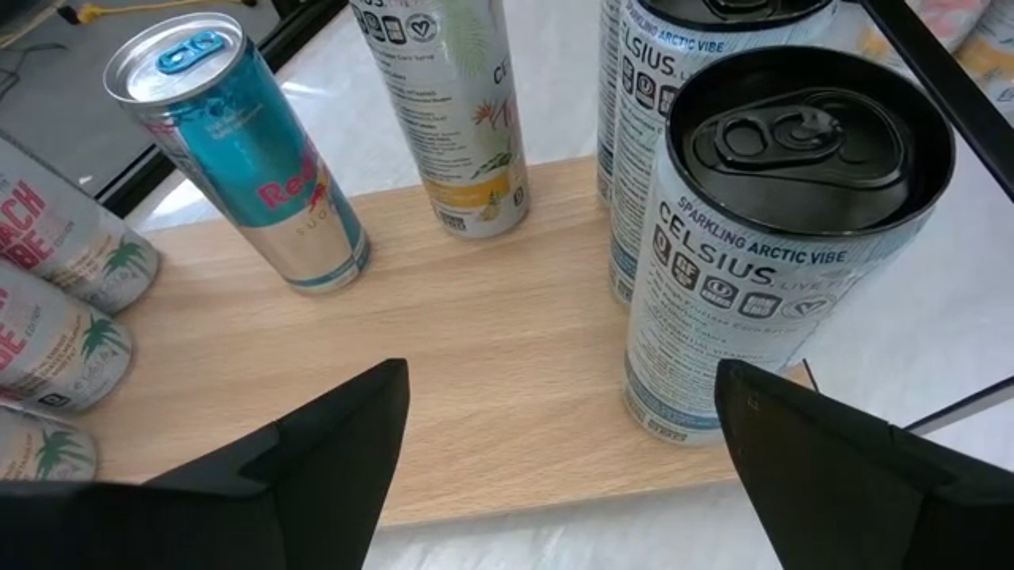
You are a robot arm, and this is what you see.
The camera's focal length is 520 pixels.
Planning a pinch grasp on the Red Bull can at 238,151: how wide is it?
5.1 centimetres
